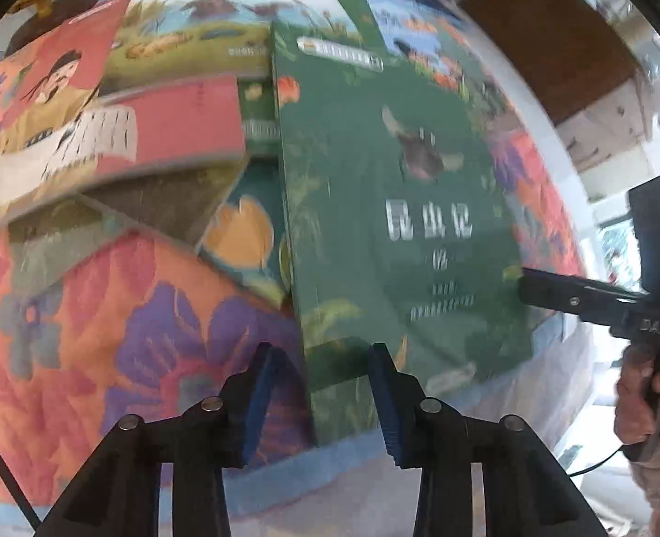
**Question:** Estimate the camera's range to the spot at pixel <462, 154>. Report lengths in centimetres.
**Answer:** The camera is 16.8 centimetres from the spot at pixel <462, 154>.

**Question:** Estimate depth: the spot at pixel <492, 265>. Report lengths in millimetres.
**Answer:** Roughly 162 millimetres.

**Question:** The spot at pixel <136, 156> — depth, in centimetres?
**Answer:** That's 8.9 centimetres.

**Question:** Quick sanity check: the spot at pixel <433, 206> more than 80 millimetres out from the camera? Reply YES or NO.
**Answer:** YES

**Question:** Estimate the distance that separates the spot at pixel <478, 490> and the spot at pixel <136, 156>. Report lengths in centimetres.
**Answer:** The distance is about 27.8 centimetres.

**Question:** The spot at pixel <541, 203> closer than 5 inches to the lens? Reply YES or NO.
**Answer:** NO

